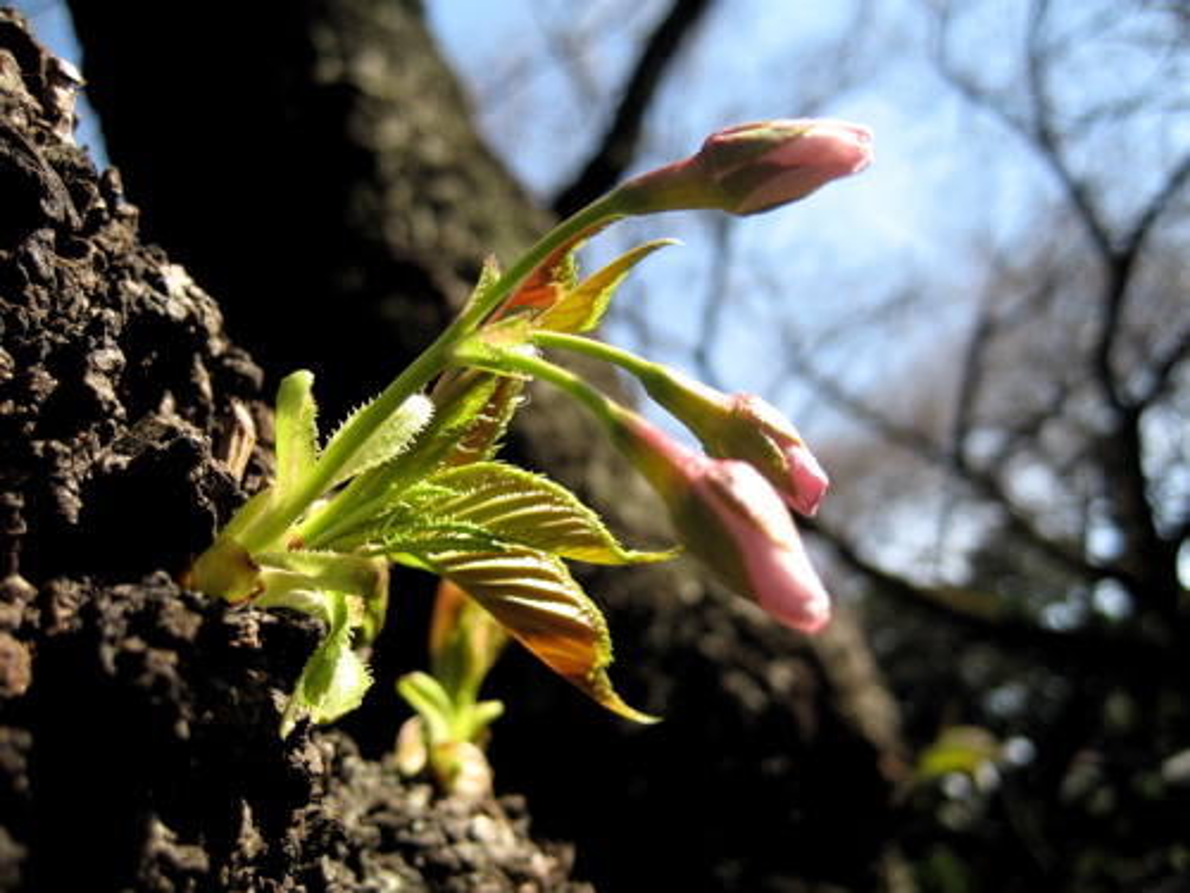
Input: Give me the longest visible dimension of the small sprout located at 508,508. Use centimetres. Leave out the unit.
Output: 5.7
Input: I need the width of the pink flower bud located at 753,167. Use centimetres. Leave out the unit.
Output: 0.6
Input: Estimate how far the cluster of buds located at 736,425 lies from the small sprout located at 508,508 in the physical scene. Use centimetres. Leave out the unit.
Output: 1.9
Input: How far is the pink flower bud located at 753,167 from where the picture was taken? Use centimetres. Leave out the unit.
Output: 8.6
